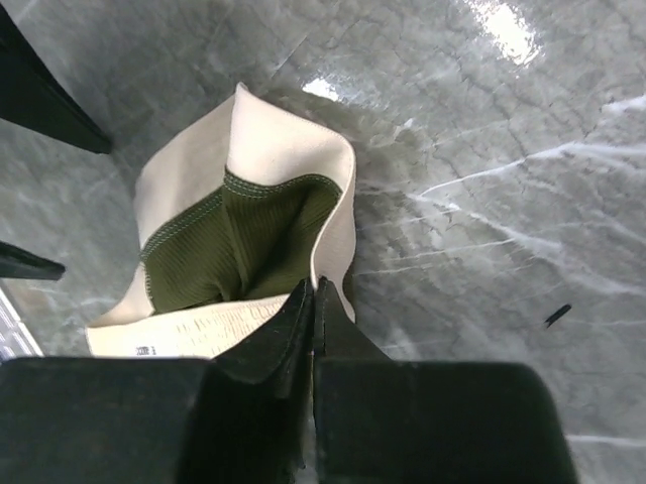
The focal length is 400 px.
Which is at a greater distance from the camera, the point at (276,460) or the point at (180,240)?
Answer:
The point at (180,240) is deeper.
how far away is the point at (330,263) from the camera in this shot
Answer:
Somewhere near 15.0 cm.
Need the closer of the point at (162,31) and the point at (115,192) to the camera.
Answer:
The point at (162,31).
